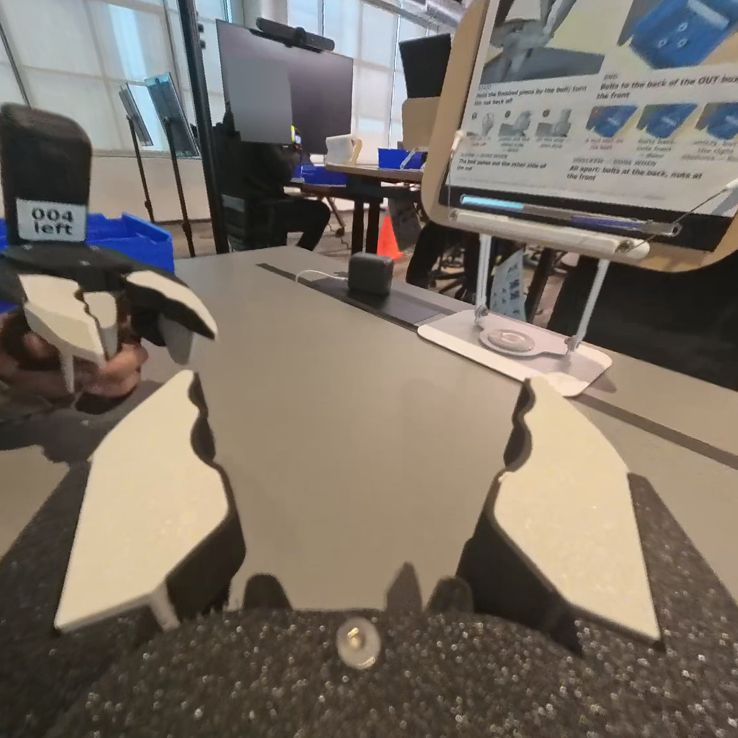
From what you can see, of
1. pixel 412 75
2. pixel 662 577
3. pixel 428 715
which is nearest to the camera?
pixel 428 715

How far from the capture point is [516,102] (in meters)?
0.410

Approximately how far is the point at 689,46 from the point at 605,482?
0.418 m

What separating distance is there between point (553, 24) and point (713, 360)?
3.366ft

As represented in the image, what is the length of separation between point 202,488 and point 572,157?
1.470 ft

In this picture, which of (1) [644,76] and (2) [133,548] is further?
(1) [644,76]

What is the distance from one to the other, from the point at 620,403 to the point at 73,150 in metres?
0.528

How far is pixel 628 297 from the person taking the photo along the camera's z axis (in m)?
1.074

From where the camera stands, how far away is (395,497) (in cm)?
26.7

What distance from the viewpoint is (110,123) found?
13.606ft

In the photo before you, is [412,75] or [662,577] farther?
[412,75]

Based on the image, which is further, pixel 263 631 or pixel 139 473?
pixel 139 473

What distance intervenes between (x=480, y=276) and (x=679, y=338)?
2.853 ft

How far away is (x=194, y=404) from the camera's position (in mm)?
102

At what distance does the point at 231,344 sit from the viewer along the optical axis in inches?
18.31

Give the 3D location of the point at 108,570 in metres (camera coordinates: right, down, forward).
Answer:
(-0.044, 0.035, 0.057)

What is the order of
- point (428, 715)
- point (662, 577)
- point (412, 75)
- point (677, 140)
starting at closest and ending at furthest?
1. point (428, 715)
2. point (662, 577)
3. point (677, 140)
4. point (412, 75)

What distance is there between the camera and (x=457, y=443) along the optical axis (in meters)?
0.326

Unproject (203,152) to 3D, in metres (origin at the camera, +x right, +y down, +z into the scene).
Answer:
(-0.562, -0.708, 1.257)

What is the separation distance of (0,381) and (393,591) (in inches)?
11.93

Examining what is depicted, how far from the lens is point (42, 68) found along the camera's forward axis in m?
3.666

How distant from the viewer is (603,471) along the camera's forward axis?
82mm

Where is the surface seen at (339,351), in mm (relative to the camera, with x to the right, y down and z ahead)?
(-40, -17, 468)
